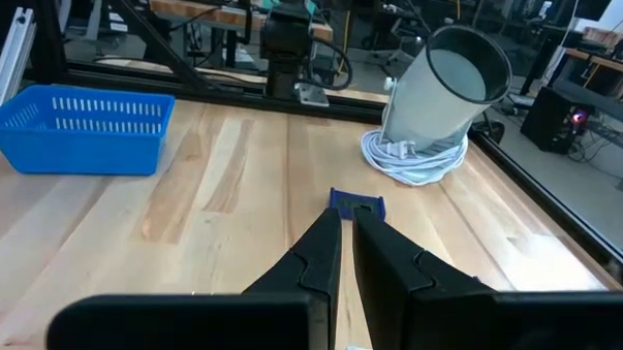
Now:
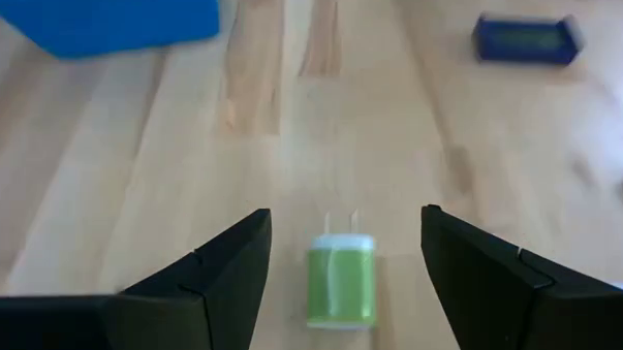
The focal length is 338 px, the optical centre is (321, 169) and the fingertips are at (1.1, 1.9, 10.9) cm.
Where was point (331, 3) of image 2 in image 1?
[239, 168]
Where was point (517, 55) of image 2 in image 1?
[350, 213]
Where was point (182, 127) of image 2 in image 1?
[105, 231]
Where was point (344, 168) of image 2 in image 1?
[218, 272]
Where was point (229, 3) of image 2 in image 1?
[168, 156]
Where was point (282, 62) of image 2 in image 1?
[194, 199]
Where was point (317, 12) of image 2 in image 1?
[228, 172]
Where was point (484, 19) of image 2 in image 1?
[334, 188]
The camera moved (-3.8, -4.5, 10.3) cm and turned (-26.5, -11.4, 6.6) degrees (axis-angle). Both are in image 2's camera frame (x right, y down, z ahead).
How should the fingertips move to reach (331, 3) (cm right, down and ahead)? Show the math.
Match in image 1: (239, 168)
Lens distortion: small
Corrected for the turn = (239, 168) rotated by (26.5, 11.4, -6.6) degrees = (295, 9)
Parallax in x = 295 - 331 = -36 px
Pixels from centre = 295 - 321 = -26 px
Depth = (focal length * move right - pixels from centre * move ahead) / parallax = (338 * (-3.8) - (-26) * 10.3) / (-36) = (-1284.4 - (-267.8)) / (-36) = -1016.6 / (-36) = 28.2 cm
Right of the camera = (x - centre x) * depth / focal length = (331 - 321) * 28.2 / 338 = 0.8 cm
Down from the camera = (y - centre y) * depth / focal length = (3 - 169) * 28.2 / 338 = -13.8 cm
From the fingertips = (right, down, depth) - fingertips = (0.8, -13.8, 28.2) - (1.1, 1.9, 10.9) = (-0.3, -15.7, 17.3) cm
Between the fingers? no
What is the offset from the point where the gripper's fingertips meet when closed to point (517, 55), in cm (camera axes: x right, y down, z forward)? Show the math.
Match in image 1: (350, 213)
Lens distortion: small
Corrected for the turn = (350, 213) rotated by (26.5, 11.4, -6.6) degrees = (420, 42)
Parallax in x = 420 - 517 = -97 px
Pixels from centre = 420 - 321 = 99 px
Depth = (focal length * move right - pixels from centre * move ahead) / parallax = (338 * (-3.8) - 99 * 10.3) / (-97) = (-1284.4 - 1019.7) / (-97) = -2304.1 / (-97) = 23.8 cm
Right of the camera ~ 14.0 cm
Down from the camera ~ -8.1 cm
From the fingertips = (right, down, depth) - fingertips = (14.0, -8.1, 23.8) - (1.1, 1.9, 10.9) = (12.9, -10.0, 12.9) cm
Between the fingers? no
